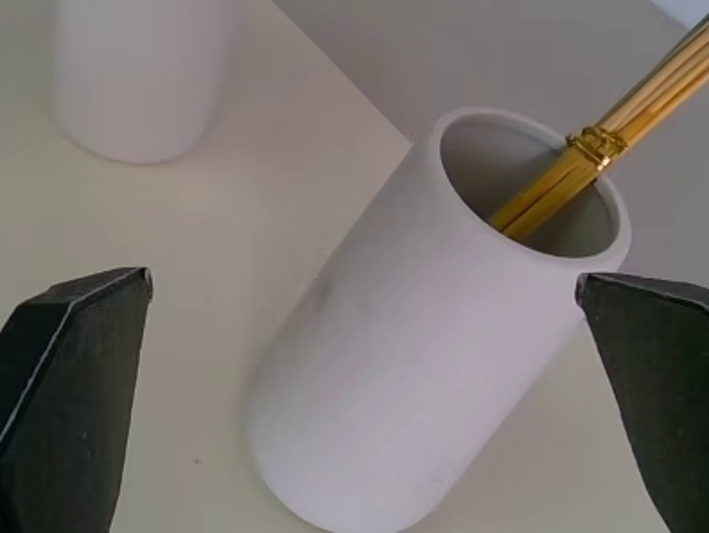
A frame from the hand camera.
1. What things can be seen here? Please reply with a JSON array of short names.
["white cylindrical container", "bundle of golden sticks", "second white object, partly in view", "pale tabletop", "two dark gripper fingers"]
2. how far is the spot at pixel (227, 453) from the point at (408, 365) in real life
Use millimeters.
93mm
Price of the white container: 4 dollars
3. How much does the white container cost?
The white container costs 4 dollars.
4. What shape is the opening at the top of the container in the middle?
Round
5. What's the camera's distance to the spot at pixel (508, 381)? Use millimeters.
201mm
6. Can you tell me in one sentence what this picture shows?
A white cylindrical container holding a bundle of golden sticks tied with a band stands on a pale surface between two dark gripper fingers, with part of another white object behind it.
